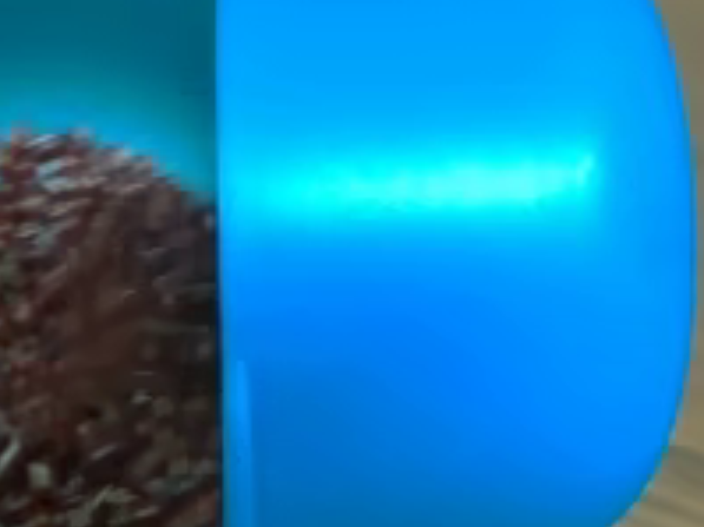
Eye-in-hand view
Depth of pixel (196, 475) from the viewer (cm)? Answer in JSON.
Answer: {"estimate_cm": 26.6}
For this image, determine the depth of pixel (182, 58). Answer in cm. Answer in JSON.
Answer: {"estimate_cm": 26.1}
How far is pixel (528, 129) from me, looking through this camera (cm)? Answer in JSON.
Answer: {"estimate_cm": 9.3}
Does the camera see pixel (160, 171) from a shorter distance than pixel (507, 380)? Answer in JSON.
Answer: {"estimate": false}
Tell me the distance from the viewpoint to pixel (306, 157). Answer in cm. Answer in JSON.
Answer: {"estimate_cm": 8.9}
